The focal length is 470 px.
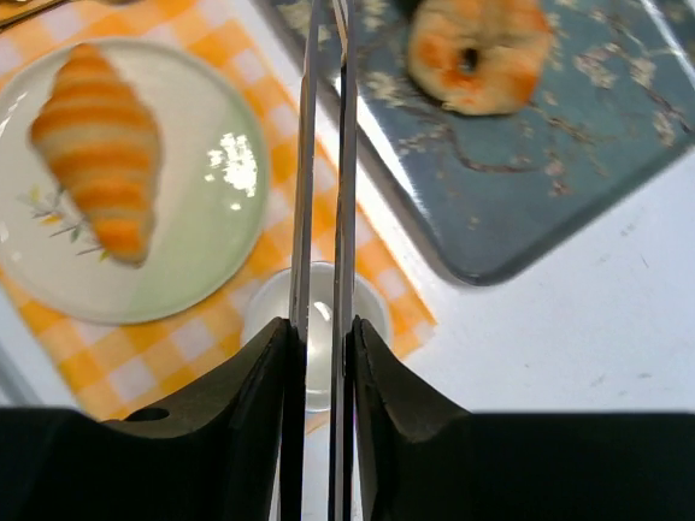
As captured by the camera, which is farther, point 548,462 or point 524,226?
point 524,226

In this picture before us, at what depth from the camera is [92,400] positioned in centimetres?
33.6

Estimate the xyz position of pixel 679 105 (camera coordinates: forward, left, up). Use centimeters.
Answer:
(41.8, -29.1, 13.6)

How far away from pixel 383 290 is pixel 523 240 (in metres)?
0.127

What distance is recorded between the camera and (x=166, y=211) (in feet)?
1.152

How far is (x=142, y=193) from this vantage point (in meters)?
0.324

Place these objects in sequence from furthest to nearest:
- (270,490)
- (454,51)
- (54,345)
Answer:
(454,51) → (54,345) → (270,490)

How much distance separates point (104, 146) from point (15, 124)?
0.097 meters

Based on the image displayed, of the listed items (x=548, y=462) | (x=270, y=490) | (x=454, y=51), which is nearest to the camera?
(x=548, y=462)

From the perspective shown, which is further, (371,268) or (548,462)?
(371,268)

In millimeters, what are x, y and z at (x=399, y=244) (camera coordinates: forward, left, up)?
(382, -42, 12)

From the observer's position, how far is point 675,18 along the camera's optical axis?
0.417m

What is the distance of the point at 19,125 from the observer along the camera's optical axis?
1.122ft

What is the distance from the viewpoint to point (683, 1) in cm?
41.2

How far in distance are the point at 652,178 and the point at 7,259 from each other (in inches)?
20.29

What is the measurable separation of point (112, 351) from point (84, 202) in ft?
0.360

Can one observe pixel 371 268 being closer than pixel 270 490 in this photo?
No

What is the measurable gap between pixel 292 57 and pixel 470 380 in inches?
11.75

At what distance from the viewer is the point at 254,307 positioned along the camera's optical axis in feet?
0.838

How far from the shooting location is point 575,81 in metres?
0.405

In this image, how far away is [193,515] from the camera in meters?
0.059

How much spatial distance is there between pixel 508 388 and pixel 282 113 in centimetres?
28.7

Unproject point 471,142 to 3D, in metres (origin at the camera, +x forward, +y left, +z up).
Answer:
(0.391, -0.102, 0.097)
